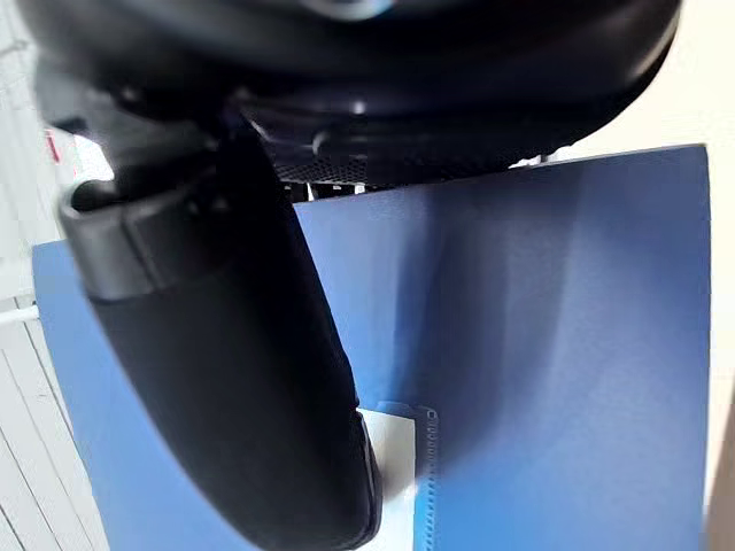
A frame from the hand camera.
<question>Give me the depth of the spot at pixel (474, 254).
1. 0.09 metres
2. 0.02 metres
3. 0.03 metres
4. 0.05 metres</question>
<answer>1. 0.09 metres</answer>
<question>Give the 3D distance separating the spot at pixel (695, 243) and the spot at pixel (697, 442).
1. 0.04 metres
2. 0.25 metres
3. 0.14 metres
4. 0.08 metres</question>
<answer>1. 0.04 metres</answer>
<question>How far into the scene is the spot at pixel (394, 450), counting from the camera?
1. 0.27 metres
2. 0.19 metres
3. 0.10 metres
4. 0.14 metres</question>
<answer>3. 0.10 metres</answer>
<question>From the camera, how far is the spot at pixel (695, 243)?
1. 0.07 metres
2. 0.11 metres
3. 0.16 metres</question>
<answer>1. 0.07 metres</answer>
